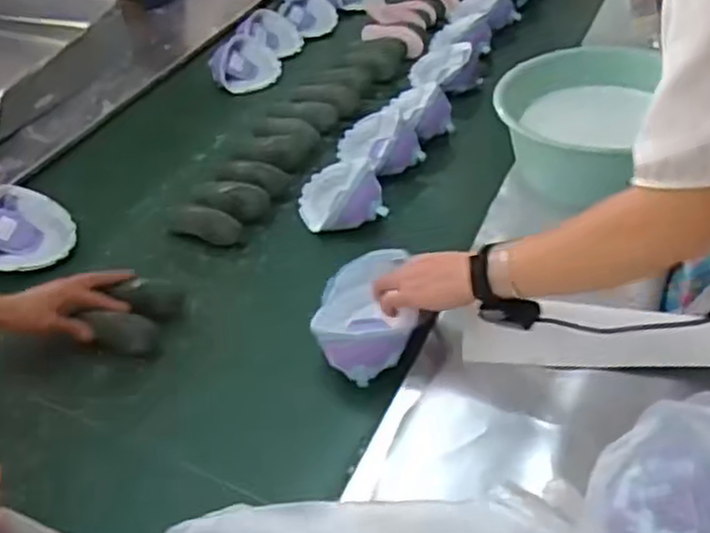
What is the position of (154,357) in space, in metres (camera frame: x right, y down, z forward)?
(-0.255, 0.116, 0.945)

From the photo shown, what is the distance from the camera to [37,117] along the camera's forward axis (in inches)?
57.30

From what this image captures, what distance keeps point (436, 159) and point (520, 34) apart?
0.667 m

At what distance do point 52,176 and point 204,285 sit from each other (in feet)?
1.564

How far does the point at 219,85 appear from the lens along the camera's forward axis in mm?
1527

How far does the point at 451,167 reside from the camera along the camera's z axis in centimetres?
126.0

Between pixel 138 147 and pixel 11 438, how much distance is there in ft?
2.174

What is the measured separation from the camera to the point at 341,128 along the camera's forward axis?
4.474 ft

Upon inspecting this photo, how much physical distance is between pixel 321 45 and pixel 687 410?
1252 mm

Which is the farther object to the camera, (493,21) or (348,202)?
(493,21)

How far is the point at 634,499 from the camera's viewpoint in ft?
1.705

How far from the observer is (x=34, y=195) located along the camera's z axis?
117.8cm

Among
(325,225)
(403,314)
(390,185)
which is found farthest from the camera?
(390,185)

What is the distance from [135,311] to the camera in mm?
994

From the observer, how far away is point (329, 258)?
1069 mm

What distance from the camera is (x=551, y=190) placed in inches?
44.92

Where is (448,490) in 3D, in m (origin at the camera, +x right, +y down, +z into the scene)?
(0.095, 0.225, 0.750)

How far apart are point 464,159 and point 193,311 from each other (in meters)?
0.552

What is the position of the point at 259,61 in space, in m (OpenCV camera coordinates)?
(-0.202, -0.434, 1.575)

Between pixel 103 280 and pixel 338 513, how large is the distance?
59.0cm

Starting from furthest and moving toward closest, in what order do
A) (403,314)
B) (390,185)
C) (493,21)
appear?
(493,21) > (390,185) > (403,314)

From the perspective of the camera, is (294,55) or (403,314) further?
(294,55)

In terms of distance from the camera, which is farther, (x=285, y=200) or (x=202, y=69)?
(x=202, y=69)
